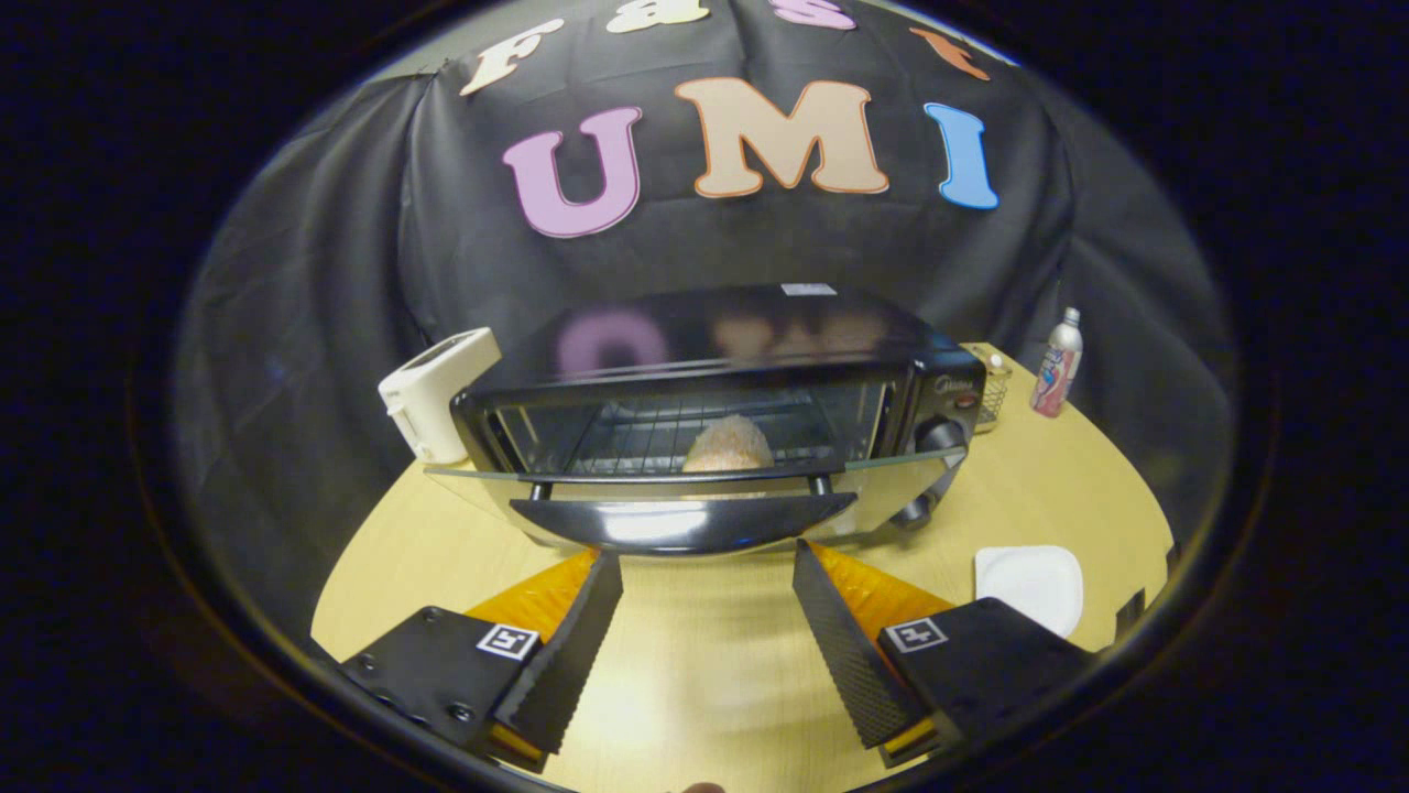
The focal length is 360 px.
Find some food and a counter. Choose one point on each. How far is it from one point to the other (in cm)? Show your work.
Food: at (727, 447), depth: about 21.2 cm
Counter: at (705, 661), depth: about 19.2 cm
Gap in the image plane: about 17.5 cm
Depth gap = 21.2 - 19.2 = 2.0 cm
Straight-line distance = sqrt(gap in the image plane^2 + depth gap^2) = sqrt(17.5^2 + 2.0^2) = 17.6 cm
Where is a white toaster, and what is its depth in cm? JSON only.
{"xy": [435, 397], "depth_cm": 37.3}
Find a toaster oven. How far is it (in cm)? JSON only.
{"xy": [716, 386], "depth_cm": 16.8}
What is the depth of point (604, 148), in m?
0.46
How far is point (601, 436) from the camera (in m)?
0.35
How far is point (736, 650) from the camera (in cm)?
19.9
